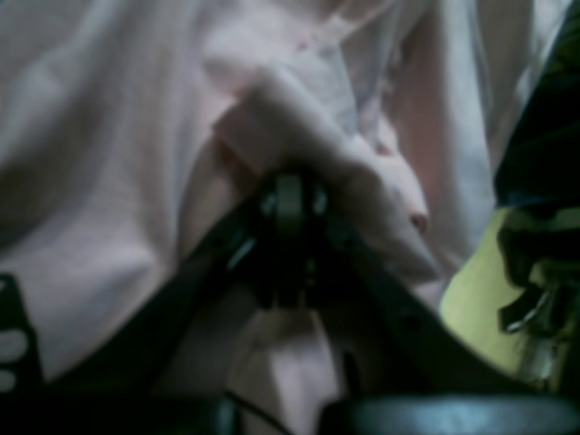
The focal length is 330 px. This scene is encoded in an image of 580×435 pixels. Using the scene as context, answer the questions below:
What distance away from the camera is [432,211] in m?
0.177

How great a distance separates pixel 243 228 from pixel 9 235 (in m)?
0.074

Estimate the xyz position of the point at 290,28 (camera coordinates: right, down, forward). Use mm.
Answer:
(0, -85, 147)

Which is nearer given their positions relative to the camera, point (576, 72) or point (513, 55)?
point (513, 55)

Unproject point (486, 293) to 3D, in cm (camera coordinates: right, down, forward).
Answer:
(87.2, 34.0, 145.0)

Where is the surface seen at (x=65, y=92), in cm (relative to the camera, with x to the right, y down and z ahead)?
(-7.0, -3.9, 10.2)

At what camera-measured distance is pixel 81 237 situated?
4.23 inches

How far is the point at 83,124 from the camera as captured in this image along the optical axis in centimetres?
10.8

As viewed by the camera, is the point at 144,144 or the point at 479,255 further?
the point at 479,255

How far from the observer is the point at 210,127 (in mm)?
129

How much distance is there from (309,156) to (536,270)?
1928 millimetres

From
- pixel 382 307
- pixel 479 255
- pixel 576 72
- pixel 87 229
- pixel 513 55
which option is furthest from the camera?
pixel 479 255

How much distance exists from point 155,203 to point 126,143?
0.023 meters

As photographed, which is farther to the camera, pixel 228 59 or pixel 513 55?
pixel 513 55

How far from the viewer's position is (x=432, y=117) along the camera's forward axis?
169 mm

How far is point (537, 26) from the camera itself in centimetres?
23.6

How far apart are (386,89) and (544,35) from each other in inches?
6.72

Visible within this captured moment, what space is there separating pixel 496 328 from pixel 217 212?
1731 millimetres

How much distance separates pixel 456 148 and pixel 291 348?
0.414ft

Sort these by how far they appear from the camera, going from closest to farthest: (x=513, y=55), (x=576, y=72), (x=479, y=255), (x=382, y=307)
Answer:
(x=382, y=307) < (x=513, y=55) < (x=576, y=72) < (x=479, y=255)

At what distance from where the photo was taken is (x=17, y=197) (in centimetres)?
9.9

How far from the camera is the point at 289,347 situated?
0.431 ft

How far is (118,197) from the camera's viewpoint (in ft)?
0.373
